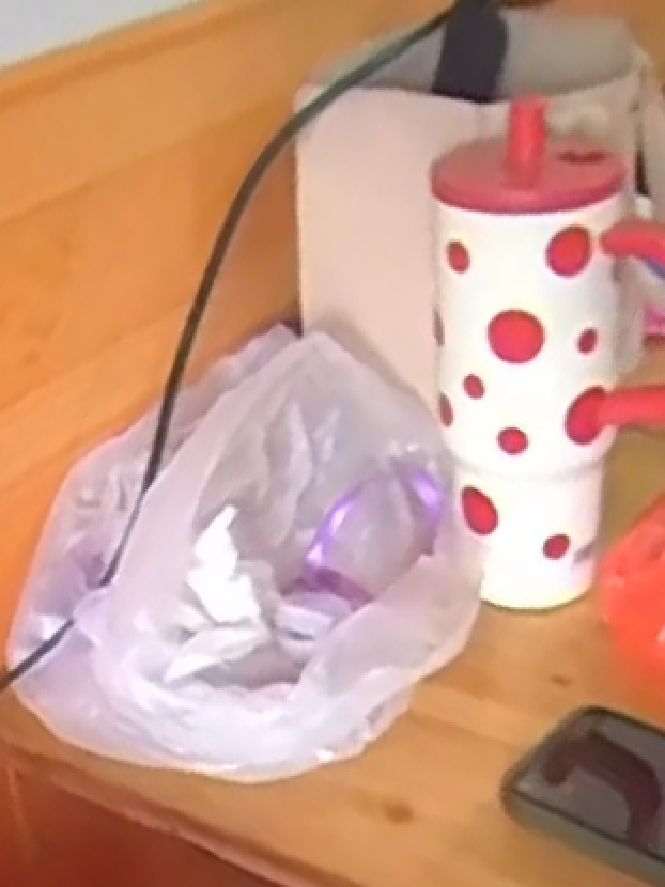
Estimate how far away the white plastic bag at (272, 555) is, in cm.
67.9
